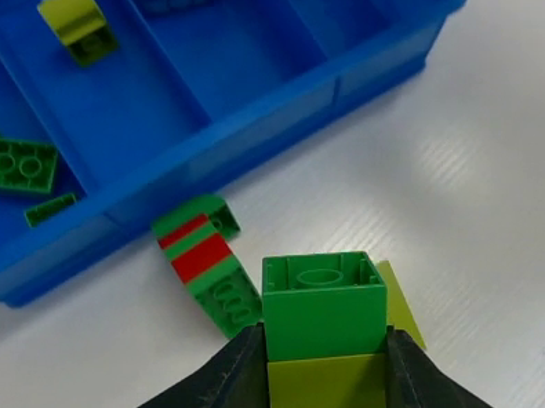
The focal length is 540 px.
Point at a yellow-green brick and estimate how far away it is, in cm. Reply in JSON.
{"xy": [77, 24], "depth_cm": 33.6}
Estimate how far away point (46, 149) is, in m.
0.34
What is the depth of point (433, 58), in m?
0.41
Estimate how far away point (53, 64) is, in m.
0.37
